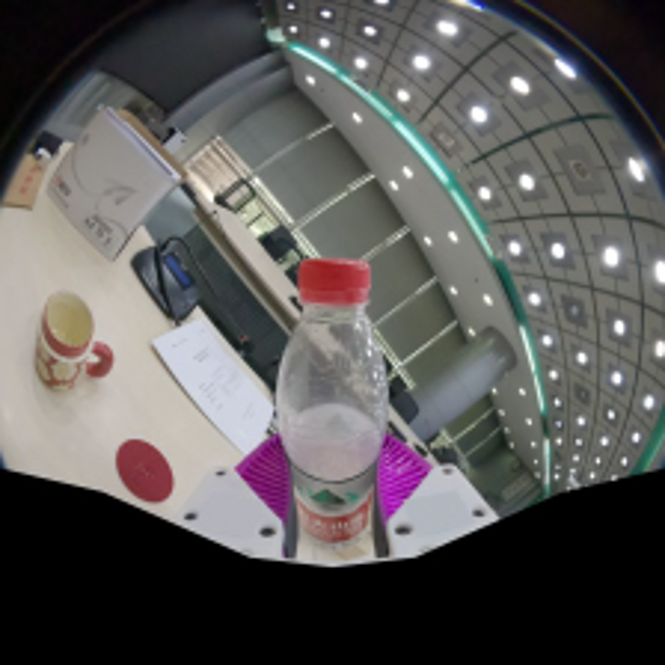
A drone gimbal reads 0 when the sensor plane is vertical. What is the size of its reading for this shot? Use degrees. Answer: ~7°
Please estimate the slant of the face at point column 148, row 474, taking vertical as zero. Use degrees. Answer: ~89°
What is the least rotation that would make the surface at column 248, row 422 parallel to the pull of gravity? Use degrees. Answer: ~87°
